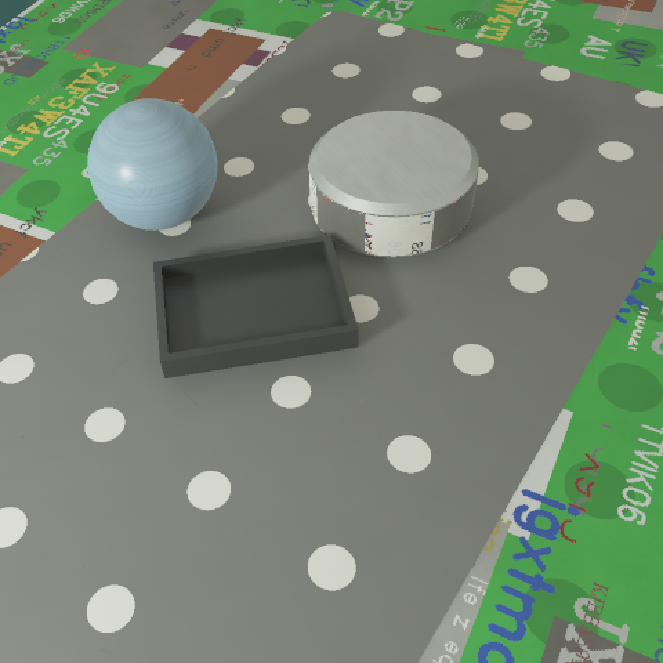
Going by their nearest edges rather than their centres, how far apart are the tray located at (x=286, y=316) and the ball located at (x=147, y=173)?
2.1 cm

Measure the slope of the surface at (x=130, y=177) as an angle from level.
63°

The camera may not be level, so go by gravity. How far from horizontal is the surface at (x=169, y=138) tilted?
38°

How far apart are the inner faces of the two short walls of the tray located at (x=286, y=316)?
8.2 cm

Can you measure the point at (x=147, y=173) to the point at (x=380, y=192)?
11.2 cm

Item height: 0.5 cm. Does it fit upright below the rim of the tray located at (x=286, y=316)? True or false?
true

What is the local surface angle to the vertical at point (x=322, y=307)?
90°

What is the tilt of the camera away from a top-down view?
41°

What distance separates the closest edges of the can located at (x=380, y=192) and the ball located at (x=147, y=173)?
4.7 cm

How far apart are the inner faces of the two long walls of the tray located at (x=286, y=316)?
5.7 cm

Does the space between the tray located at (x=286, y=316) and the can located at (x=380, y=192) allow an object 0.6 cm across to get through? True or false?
false

